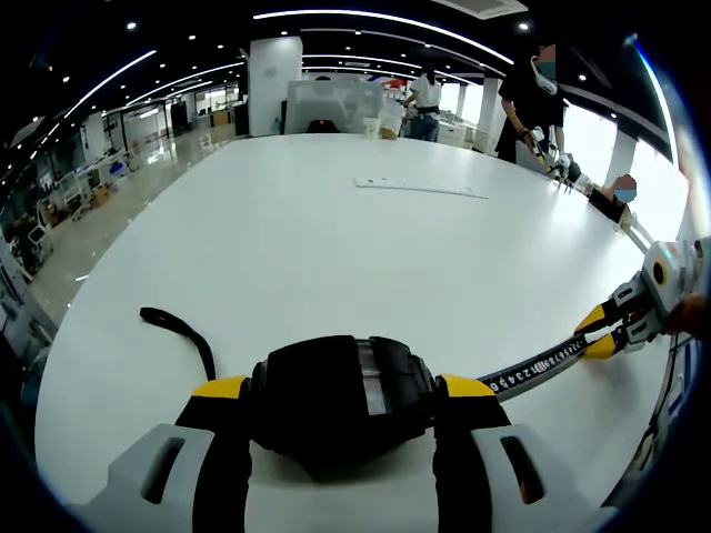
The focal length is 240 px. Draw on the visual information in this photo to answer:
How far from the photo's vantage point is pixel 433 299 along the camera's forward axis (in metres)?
0.21

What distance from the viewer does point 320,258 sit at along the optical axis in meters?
0.25

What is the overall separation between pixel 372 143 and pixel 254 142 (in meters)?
0.43

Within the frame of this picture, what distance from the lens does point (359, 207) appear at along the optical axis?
0.34 meters

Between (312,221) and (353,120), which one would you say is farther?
(353,120)

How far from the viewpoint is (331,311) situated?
0.20 metres

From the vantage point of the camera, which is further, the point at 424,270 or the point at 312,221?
the point at 312,221

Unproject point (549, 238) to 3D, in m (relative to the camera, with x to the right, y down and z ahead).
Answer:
(0.405, -0.066, 0.349)

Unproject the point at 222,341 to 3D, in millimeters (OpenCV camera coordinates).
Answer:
(-105, 58, 165)

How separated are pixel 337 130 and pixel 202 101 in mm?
5207

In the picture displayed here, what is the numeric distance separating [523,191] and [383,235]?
2.020ft

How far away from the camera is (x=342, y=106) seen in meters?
0.83

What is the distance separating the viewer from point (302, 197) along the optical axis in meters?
0.36

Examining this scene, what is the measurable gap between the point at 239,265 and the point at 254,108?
15.582ft

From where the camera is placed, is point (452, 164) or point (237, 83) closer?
point (452, 164)

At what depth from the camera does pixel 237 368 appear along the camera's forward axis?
0.491 feet

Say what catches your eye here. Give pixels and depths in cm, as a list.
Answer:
- black tape measure case (339, 391): 6.9 cm

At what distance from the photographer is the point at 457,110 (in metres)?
4.62
